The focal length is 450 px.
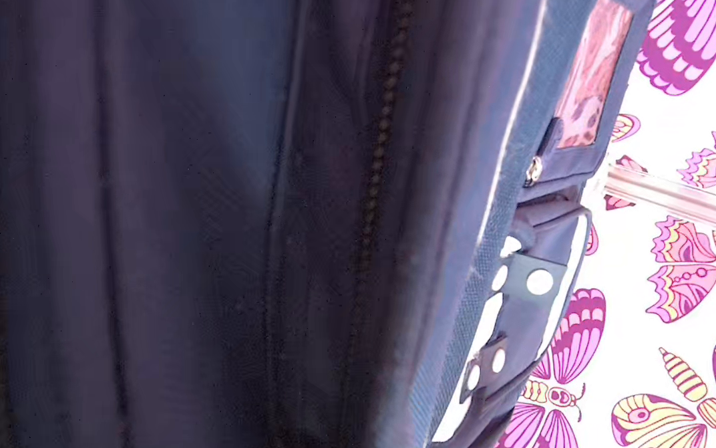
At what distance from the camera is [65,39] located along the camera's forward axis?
0.05 meters

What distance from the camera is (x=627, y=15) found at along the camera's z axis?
0.21 metres

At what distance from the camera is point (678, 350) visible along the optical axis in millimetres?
627

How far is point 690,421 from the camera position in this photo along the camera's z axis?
588mm

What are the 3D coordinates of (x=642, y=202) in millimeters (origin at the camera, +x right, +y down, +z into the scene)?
(450, -31, 720)

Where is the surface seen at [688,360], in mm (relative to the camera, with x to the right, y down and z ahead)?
(453, 177, 617)

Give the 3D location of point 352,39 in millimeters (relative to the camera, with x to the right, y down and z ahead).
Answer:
(-1, -24, 63)

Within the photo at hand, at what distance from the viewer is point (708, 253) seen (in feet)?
2.17

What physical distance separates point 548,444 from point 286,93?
0.71 m

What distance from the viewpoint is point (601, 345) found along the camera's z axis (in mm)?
668

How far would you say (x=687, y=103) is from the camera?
22.07 inches

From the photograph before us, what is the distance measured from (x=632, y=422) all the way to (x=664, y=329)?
0.437 feet

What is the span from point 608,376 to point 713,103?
1.183 feet

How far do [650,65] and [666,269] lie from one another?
29.9cm

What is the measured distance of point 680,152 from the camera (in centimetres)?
63.4

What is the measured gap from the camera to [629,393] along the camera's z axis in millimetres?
629

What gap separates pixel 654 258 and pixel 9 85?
0.81m

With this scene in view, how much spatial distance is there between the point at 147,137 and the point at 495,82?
0.148ft
